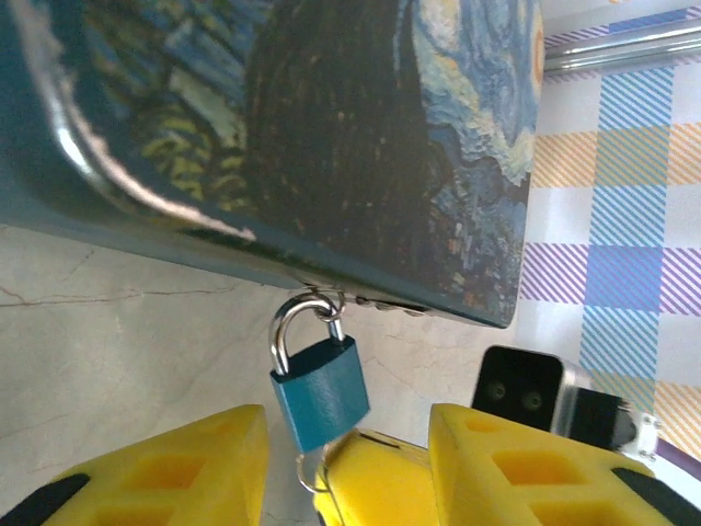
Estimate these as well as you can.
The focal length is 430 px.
[INFO] camera-to-tin at pixel (x=362, y=144) distance: 0.06 m
[INFO] depth to the table at pixel (x=111, y=341): 0.11 m
[INFO] farther from lens, pixel (x=687, y=232) or the padlock at pixel (x=320, y=390): pixel (x=687, y=232)
[INFO] pixel (x=413, y=402) camera depth: 0.28 m
[INFO] sensor-to-pixel (x=386, y=243) distance: 0.07 m
[INFO] camera depth of pixel (x=491, y=50): 0.11 m
[INFO] pixel (x=696, y=338) depth (from camera): 0.54 m
